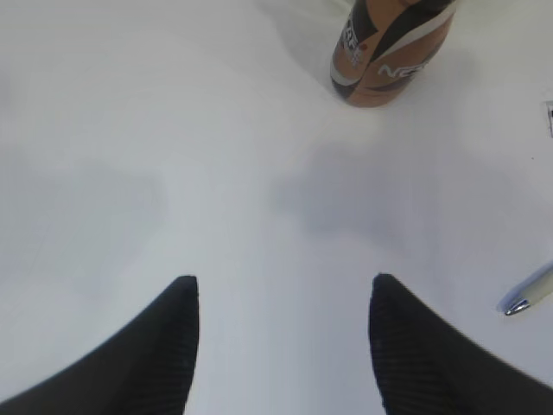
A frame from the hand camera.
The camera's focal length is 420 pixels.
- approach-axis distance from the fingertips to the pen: 153 mm
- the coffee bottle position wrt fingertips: right 60 mm, up 68 mm, forward 151 mm
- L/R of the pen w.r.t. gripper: right
